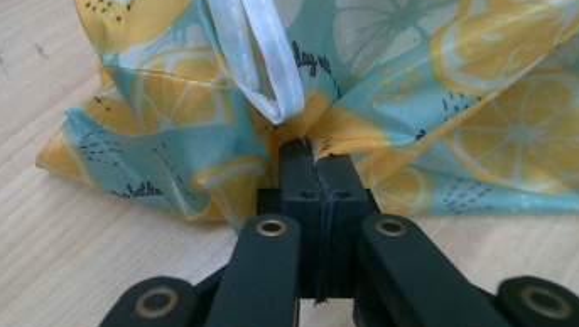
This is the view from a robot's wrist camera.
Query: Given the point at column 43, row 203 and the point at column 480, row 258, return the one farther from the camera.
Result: The point at column 43, row 203.
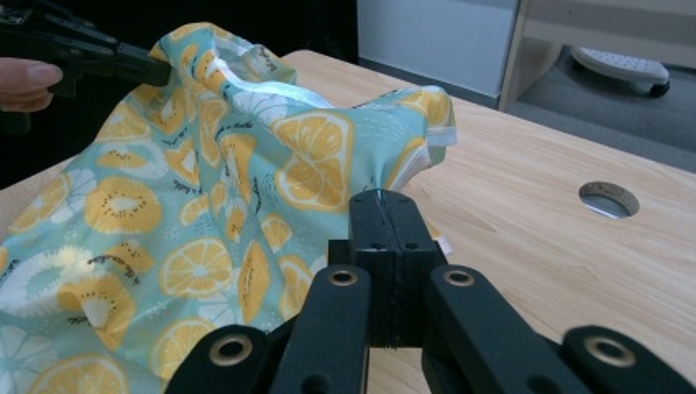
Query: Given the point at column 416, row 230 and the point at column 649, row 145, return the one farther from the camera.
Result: The point at column 649, row 145.
